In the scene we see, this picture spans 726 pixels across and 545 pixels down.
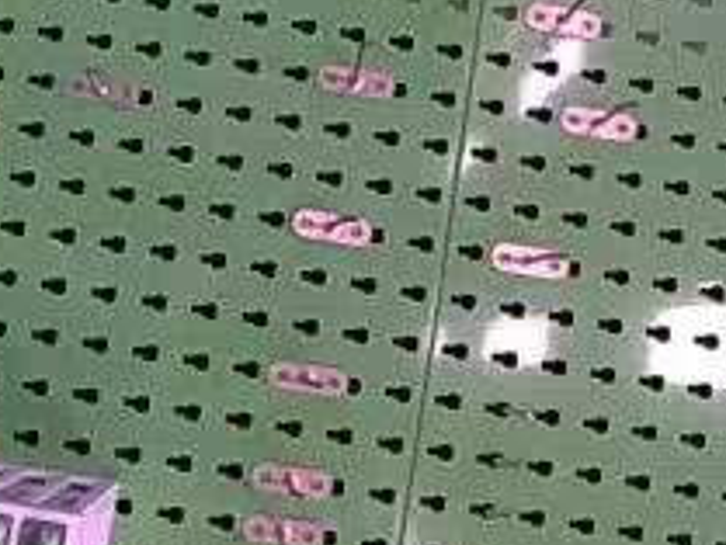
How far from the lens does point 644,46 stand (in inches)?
31.56

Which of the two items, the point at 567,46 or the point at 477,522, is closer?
the point at 477,522

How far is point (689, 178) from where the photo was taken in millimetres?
793

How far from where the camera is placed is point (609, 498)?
755 millimetres

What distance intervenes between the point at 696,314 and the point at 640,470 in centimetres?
16.6

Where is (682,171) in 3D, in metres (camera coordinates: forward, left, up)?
(0.794, -0.321, 0.101)

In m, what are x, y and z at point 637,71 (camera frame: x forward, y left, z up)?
(0.798, -0.277, 0.205)

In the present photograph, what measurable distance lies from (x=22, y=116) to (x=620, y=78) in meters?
0.604

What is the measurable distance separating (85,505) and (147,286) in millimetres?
219

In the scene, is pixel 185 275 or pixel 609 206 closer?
pixel 185 275

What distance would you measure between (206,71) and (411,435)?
0.415 m

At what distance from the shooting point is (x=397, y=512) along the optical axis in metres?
0.729

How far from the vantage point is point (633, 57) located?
80.0 cm

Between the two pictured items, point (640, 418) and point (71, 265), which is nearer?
point (71, 265)

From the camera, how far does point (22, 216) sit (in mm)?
711

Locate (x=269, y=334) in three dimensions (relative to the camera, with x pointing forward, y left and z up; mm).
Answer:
(729, 93, -62)

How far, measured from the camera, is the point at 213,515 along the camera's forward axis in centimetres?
70.7

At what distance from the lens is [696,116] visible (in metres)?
0.801

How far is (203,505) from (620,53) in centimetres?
61.7

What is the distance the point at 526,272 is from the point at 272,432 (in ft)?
0.973

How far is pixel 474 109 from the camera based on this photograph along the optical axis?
774mm
